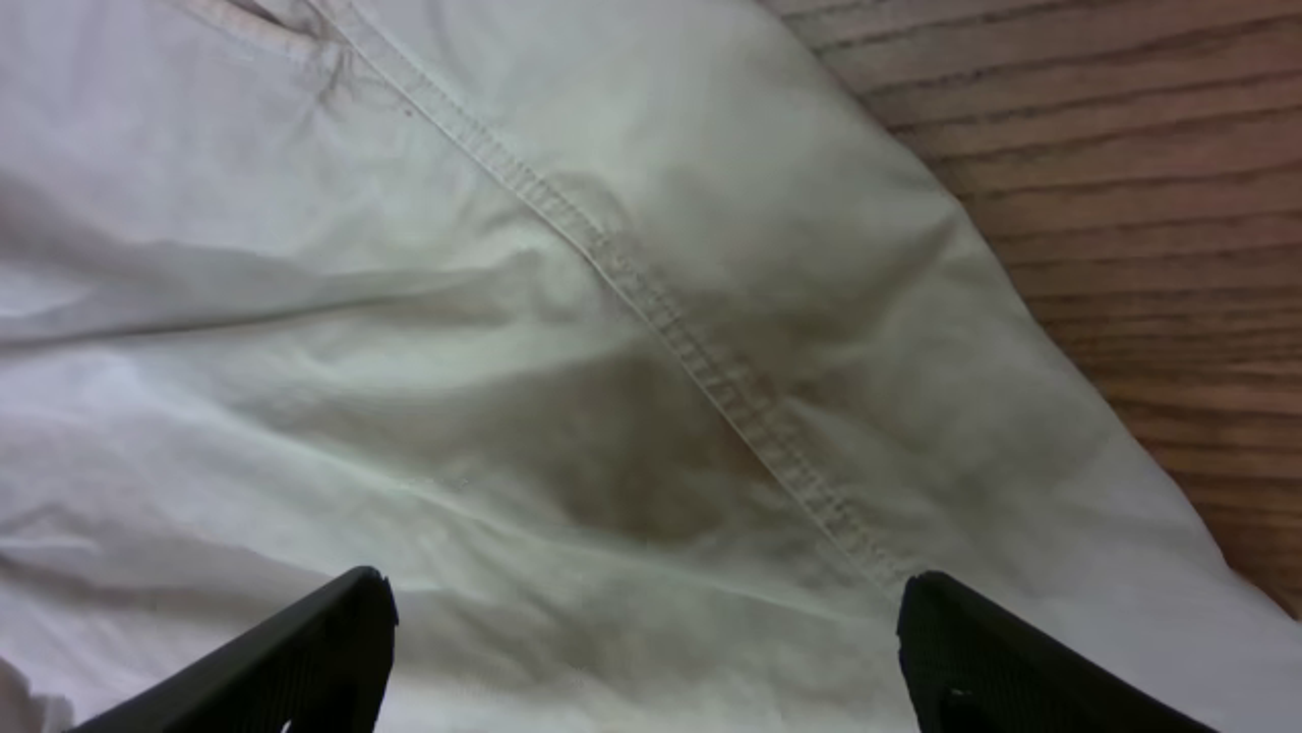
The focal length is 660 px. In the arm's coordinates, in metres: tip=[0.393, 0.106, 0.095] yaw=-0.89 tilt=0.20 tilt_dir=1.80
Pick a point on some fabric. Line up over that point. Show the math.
Fabric: pixel (503, 306)
Going straight down, the gripper lands at: (710, 370)
Offset right in the image ≈ -0.063 m
Offset up in the image ≈ 0.015 m
Image right, in the arm's axes = (cos(yaw), sin(yaw)) = (cos(-0.89), sin(-0.89)) = (0.629, -0.777)
Image up, in the arm's axes = (-sin(yaw), cos(yaw)) = (0.777, 0.629)
Move = offset right × image right + offset up × image up = -0.063 × (0.629, -0.777) + 0.015 × (0.777, 0.629) = (-0.028, 0.058) m
Goal = tip + move = (0.393, 0.106) + (-0.028, 0.058) = (0.365, 0.164) m
Length of the move = √((-0.028)² + 0.058²) = 0.064 m
Lined up already (within 0.02 m)? 0.064 ≥ 0.02, so no
